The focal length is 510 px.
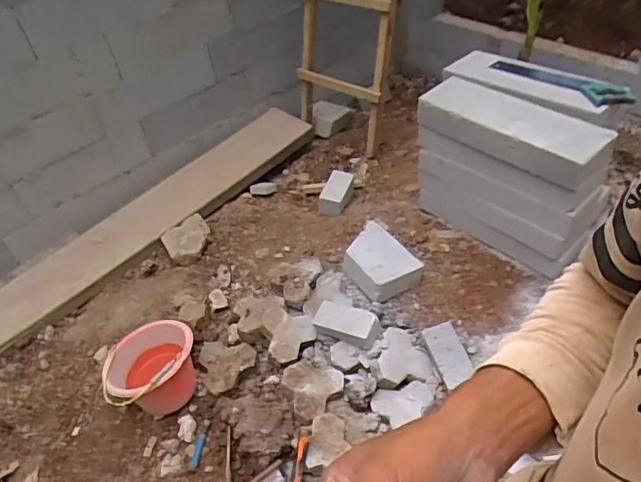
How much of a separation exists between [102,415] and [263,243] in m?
0.855

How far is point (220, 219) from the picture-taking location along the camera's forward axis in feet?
7.210

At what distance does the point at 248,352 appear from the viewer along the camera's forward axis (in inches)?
66.88

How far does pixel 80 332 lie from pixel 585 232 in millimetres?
1878

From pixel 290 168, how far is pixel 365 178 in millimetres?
375

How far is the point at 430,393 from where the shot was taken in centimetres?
155.3

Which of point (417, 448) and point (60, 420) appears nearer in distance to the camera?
point (417, 448)

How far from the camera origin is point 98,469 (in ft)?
5.063

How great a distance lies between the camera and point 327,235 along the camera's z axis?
6.642 ft

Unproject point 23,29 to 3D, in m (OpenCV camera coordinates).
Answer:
(-0.972, -0.691, 1.654)

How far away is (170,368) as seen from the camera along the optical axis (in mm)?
1476

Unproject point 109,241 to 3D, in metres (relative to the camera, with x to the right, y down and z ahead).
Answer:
(-0.895, 0.002, 2.151)

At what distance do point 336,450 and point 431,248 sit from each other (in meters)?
0.816

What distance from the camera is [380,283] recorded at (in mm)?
1711

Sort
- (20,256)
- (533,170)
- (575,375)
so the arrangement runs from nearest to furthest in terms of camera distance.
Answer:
(575,375) < (533,170) < (20,256)

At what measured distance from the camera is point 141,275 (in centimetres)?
206.9

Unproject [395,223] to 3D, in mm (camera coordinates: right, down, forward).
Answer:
(295, -70, 2003)

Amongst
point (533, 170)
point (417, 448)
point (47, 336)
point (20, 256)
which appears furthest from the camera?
point (20, 256)

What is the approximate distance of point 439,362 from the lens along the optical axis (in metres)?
1.555

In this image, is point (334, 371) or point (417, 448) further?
point (334, 371)

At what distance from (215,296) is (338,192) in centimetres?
67.2

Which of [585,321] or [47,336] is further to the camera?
[47,336]

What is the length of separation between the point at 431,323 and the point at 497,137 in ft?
2.092
